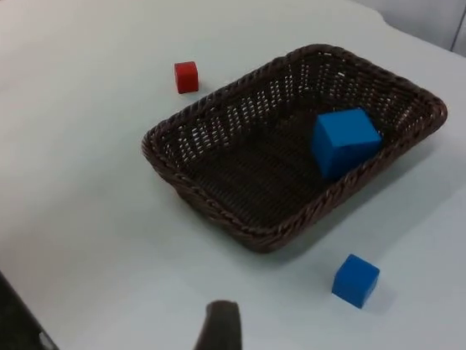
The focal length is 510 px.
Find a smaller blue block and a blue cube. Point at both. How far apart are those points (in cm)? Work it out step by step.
Smaller blue block: at (354, 281), depth ≈ 44.4 cm
Blue cube: at (345, 140), depth ≈ 52.1 cm
Difference across the image ≈ 13.1 cm
Depth difference = 52.1 - 44.4 = 7.7 cm
Total distance = sqrt(difference across the image^2 + depth difference^2) = sqrt(13.1^2 + 7.7^2) = 15.2 cm
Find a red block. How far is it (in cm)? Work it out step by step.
Pixel: (185, 71)
Edge pixels: (184, 62), (188, 92)
Size in pixels = sqrt((188 - 184)^2 + (92 - 62)^2) = 30 px
Physical size ≈ 4.0 cm
Distance from the camera = focal length * physical size / size in pixels = 510 * 4.0 / 30 = 68.0 cm
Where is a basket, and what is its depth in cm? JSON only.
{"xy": [234, 154], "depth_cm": 59.1}
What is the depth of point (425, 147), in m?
0.608
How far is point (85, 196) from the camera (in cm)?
56.5
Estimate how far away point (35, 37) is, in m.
0.810
